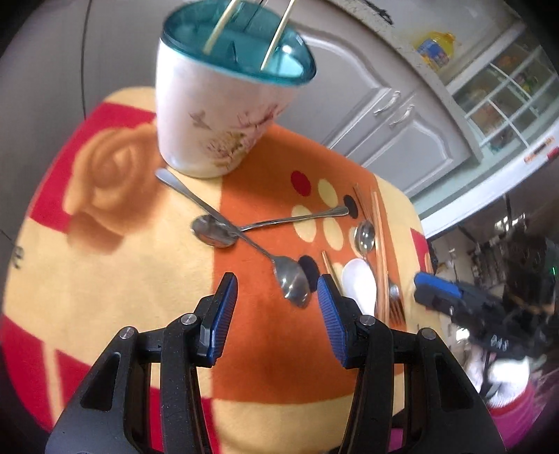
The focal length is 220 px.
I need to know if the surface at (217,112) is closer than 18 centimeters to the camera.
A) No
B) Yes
B)
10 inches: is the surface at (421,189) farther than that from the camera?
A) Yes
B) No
A)
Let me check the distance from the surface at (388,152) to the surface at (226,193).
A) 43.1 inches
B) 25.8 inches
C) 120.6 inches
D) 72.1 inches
B)
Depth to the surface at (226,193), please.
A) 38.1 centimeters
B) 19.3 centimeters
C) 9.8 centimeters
B)
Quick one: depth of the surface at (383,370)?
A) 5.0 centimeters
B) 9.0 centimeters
A)
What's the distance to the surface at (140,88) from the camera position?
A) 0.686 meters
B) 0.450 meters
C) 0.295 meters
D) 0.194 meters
D)
